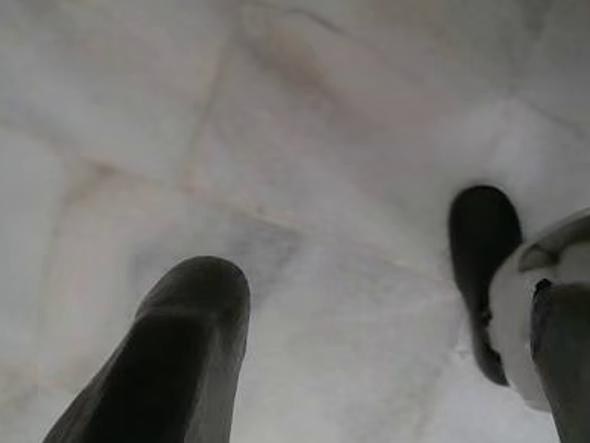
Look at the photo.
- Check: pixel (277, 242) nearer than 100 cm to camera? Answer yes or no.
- yes
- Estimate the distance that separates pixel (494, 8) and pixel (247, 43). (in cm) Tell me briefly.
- approx 24.4 cm
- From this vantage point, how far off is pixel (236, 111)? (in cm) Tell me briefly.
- About 63.7 cm from the camera.
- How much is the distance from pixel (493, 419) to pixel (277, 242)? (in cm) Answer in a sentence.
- The distance is about 28.6 cm.
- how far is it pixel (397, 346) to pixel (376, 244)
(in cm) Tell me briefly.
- Around 10.7 cm, point to point.
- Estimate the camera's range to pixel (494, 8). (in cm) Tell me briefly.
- 58.3 cm or so.
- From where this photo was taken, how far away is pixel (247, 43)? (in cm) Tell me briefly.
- About 62.8 cm from the camera.
